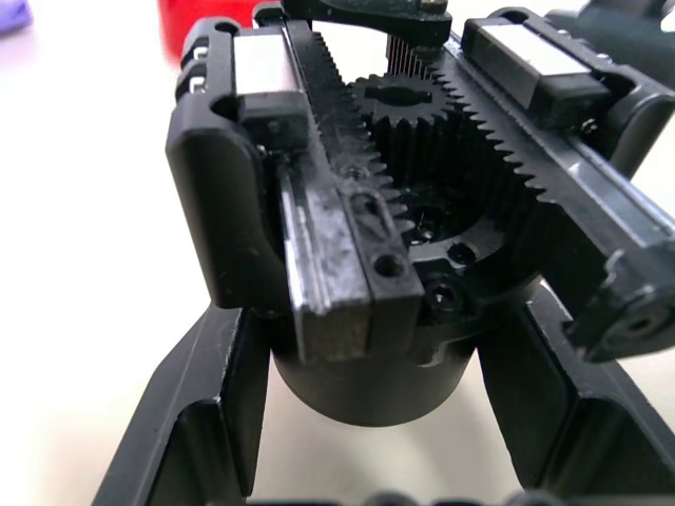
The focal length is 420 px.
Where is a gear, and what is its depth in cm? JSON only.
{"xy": [404, 110], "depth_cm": 6.3}
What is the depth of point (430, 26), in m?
0.070
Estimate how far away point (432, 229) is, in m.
0.064
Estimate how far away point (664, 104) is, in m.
0.053
